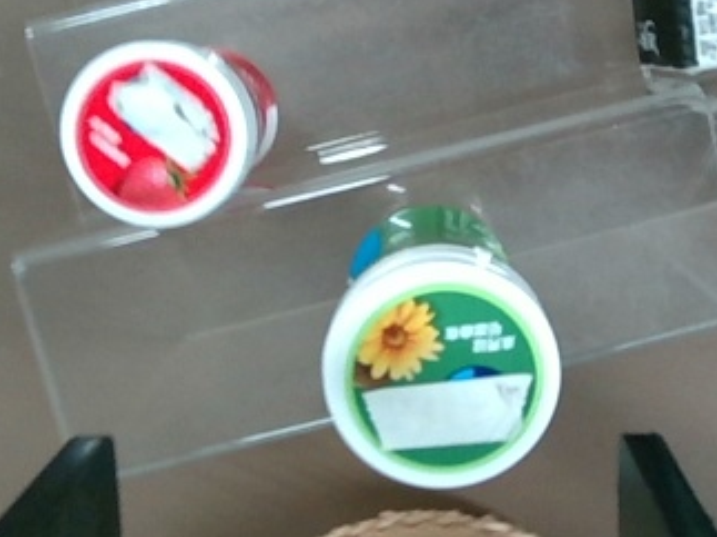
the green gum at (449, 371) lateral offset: 1.5 centimetres to the right
